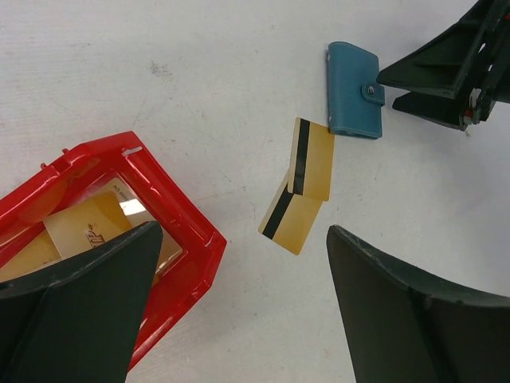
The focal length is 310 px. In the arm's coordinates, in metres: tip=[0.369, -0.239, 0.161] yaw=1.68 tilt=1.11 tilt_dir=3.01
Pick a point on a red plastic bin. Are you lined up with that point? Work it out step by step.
Red plastic bin: pixel (62, 183)
Going straight down, the gripper lands at: (190, 236)
Offset right in the image ≈ -0.086 m
Offset up in the image ≈ 0.030 m
Image right, in the arm's axes = (cos(yaw), sin(yaw)) = (cos(1.68), sin(1.68)) = (-0.109, 0.994)
Image up, in the arm's axes = (-sin(yaw), cos(yaw)) = (-0.994, -0.109)
Move = offset right * image right + offset up * image up = -0.086 * (-0.109, 0.994) + 0.030 * (-0.994, -0.109) = (-0.020, -0.089) m
Target = tip + move = (0.369, -0.239) + (-0.020, -0.089) = (0.349, -0.328) m
Distance to move = sqrt((-0.020)^2 + (-0.089)^2) = 0.091 m
Lined up (within 0.02 m)? 0.091 >= 0.02, so no
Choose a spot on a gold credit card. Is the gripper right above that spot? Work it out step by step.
Gold credit card: pixel (311, 169)
Going straight down, the gripper lands at: (190, 236)
Offset right in the image ≈ 0.138 m
Offset up in the image ≈ 0.077 m
Image right, in the arm's axes = (cos(yaw), sin(yaw)) = (cos(1.68), sin(1.68)) = (-0.109, 0.994)
Image up, in the arm's axes = (-sin(yaw), cos(yaw)) = (-0.994, -0.109)
Move = offset right * image right + offset up * image up = 0.138 * (-0.109, 0.994) + 0.077 * (-0.994, -0.109) = (-0.092, 0.129) m
Target = tip + move = (0.369, -0.239) + (-0.092, 0.129) = (0.277, -0.110) m
Distance to move = sqrt((-0.092)^2 + 0.129^2) = 0.158 m
Lined up (within 0.02 m)? 0.158 >= 0.02, so no
